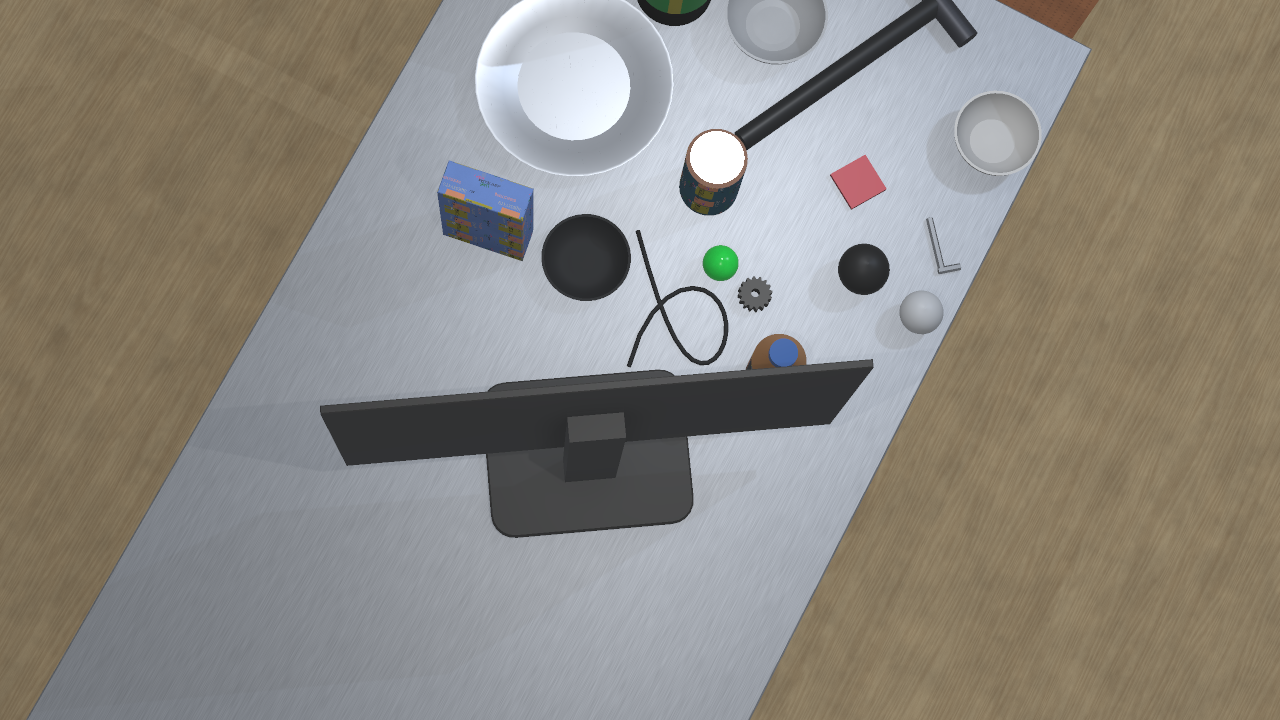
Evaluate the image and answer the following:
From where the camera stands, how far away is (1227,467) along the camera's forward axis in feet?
10.763

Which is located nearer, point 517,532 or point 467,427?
point 467,427

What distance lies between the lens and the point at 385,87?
3.329 meters

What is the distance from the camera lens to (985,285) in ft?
10.877

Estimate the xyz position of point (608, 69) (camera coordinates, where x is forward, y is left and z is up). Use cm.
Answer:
(259.5, 3.5, 32.7)

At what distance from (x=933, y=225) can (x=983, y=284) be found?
760mm

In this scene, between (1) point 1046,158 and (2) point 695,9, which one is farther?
(1) point 1046,158

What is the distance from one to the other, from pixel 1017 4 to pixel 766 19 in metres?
0.808

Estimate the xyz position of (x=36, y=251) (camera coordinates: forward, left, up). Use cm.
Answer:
(325.8, 85.2, 15.3)

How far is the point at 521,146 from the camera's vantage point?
255.8cm

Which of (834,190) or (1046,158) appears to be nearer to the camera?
(834,190)

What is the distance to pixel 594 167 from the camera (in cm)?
255.4

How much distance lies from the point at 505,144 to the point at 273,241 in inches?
32.20

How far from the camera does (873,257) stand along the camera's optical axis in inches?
99.01

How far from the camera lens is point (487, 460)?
249.7cm

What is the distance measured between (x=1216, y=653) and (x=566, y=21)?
4.416 ft

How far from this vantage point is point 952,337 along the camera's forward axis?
3.298 meters

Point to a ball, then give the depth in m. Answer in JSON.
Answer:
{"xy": [720, 263], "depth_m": 2.521}

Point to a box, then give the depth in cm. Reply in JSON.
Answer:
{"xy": [486, 210], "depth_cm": 238.4}
